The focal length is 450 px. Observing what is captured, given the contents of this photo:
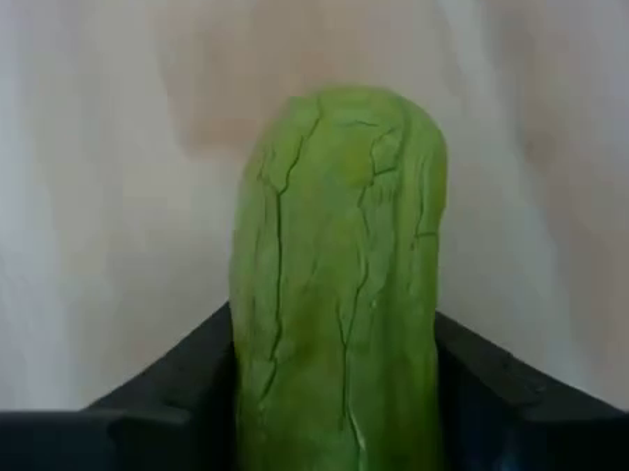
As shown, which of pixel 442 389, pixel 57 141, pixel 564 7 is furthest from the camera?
pixel 564 7

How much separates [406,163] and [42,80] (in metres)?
0.099

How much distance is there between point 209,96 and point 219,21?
2.2cm

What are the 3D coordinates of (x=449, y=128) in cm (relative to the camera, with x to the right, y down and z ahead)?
(3.7, -2.9, 12.6)

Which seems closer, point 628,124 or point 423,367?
point 423,367

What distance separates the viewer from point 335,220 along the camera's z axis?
3.01 inches

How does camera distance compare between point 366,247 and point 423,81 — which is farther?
point 423,81

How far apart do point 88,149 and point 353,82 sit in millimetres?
73

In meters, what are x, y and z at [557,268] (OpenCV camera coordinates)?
(0.065, 0.009, 0.125)

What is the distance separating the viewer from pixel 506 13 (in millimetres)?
132

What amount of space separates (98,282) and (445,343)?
0.274ft

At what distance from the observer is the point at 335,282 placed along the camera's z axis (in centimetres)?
7.5

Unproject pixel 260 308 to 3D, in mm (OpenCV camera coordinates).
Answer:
(-9, 12, 75)

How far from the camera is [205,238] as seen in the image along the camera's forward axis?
0.115 m

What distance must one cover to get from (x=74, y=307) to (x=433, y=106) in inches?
4.26

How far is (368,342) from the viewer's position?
75mm

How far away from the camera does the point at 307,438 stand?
0.073 m

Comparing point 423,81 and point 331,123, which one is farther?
point 423,81

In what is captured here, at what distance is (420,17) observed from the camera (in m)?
0.129

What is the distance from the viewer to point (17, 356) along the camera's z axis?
0.106m

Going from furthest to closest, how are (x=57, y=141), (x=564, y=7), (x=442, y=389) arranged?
(x=564, y=7) → (x=57, y=141) → (x=442, y=389)

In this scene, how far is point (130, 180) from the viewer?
11.4cm

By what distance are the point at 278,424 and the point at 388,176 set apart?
45 millimetres
